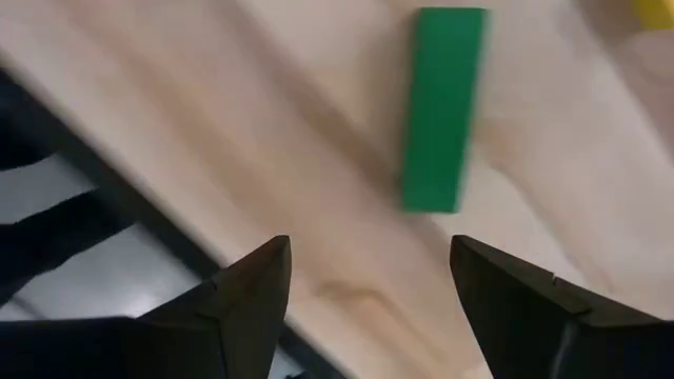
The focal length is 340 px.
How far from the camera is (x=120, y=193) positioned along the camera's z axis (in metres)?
0.169

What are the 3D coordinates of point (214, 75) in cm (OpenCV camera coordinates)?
(-5.4, -4.8, 14.3)

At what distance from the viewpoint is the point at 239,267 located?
8.0 centimetres

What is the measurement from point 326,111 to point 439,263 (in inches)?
3.60

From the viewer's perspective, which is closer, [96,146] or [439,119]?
[439,119]

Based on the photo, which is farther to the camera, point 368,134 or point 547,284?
point 368,134

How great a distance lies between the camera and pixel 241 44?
0.451ft

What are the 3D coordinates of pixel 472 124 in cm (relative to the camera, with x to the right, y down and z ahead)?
(5.4, -2.7, 14.2)

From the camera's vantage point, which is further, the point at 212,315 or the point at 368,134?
the point at 368,134

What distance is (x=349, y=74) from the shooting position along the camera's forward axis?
0.453ft

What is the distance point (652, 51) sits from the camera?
0.126 metres

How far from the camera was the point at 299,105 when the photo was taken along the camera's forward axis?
145 mm

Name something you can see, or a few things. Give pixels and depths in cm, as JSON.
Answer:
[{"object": "green bar", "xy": [442, 105], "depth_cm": 13.1}]

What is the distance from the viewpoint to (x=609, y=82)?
0.131m

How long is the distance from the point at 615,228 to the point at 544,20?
98 millimetres

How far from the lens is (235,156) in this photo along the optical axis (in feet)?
0.512

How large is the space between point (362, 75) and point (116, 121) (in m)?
0.114

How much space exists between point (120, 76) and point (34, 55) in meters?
0.039
